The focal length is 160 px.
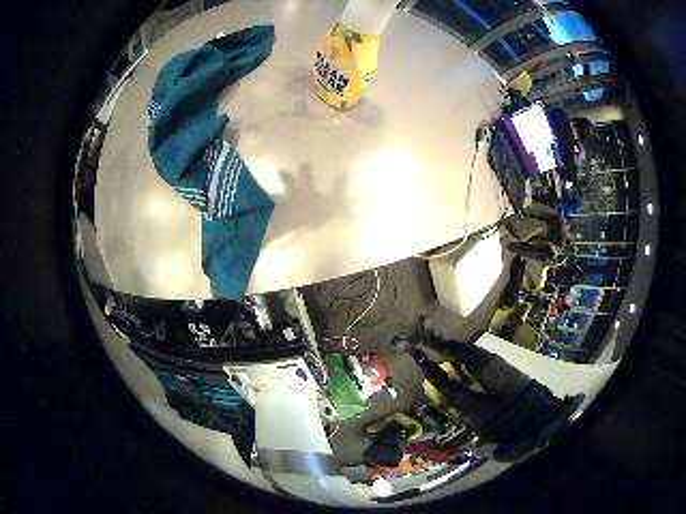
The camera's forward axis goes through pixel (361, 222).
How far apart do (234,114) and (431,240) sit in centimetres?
44.0

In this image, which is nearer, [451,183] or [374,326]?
[451,183]

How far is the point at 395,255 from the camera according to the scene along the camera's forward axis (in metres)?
0.29

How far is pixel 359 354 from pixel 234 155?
1387 millimetres

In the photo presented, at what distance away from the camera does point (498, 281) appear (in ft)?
5.54

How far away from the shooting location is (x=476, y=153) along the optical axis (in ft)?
1.33

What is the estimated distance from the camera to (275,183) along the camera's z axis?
220 millimetres

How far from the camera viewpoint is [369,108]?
28.3cm

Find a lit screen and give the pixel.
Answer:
(530, 135)

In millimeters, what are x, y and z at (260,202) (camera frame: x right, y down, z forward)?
(-143, -17, 196)

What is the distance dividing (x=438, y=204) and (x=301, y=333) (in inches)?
26.34

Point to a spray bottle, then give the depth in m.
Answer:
(346, 67), 0.165 m

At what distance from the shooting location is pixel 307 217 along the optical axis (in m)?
0.23

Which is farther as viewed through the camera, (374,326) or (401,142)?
(374,326)

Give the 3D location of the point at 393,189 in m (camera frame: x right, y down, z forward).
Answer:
(0.051, -0.046, 0.290)

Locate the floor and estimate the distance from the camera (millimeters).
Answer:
(346, 307), 951 millimeters

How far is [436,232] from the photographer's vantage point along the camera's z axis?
324 millimetres

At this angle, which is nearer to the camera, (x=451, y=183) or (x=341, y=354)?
(x=451, y=183)

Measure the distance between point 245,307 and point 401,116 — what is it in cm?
71.0

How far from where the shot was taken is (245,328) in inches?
14.79

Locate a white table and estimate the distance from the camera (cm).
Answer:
(397, 172), 29.6 cm
